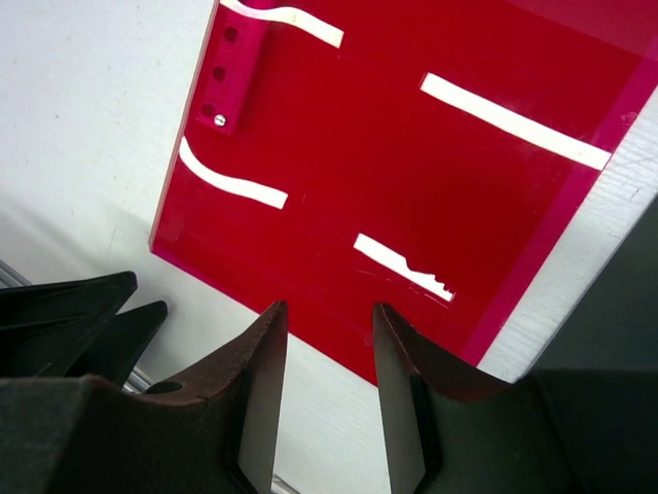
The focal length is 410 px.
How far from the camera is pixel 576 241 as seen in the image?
0.667ft

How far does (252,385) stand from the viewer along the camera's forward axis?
84mm

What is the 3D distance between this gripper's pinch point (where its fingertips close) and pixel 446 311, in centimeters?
11.0

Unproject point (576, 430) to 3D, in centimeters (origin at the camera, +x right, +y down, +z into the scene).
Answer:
(1.9, 1.5, 3.2)

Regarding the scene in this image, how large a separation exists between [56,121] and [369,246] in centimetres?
28.1

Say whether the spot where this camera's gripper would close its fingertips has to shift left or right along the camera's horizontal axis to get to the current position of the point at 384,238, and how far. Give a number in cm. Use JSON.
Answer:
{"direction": "right", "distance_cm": 3.2}

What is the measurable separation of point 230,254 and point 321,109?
11.7 centimetres

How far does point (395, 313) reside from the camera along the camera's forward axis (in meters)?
0.13

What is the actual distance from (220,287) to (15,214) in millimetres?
232

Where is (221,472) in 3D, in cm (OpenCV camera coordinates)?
(-1.8, 3.5, 6.3)

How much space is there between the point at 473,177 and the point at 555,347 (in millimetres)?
101

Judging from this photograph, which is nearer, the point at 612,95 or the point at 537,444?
the point at 537,444

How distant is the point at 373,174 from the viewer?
23.6 centimetres

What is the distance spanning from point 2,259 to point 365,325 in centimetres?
37.0

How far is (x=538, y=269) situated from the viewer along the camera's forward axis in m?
0.21

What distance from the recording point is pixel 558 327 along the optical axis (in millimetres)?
214

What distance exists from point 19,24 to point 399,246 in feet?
1.15

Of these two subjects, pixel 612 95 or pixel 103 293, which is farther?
pixel 103 293

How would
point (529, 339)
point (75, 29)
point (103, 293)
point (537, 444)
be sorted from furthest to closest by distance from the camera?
point (75, 29) > point (103, 293) > point (529, 339) > point (537, 444)

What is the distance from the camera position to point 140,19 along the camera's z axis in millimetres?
278

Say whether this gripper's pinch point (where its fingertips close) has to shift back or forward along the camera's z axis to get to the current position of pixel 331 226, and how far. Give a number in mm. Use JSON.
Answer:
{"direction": "forward", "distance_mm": 103}

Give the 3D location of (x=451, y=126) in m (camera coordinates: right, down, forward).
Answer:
(0.063, -0.066, 0.215)

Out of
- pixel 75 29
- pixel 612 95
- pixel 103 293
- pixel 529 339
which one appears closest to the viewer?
pixel 612 95

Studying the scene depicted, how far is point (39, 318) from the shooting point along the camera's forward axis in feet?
0.76

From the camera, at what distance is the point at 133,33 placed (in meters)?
0.28

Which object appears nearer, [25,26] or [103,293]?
[103,293]

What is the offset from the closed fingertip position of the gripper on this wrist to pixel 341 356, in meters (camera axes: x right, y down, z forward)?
(0.007, 0.047, 0.117)
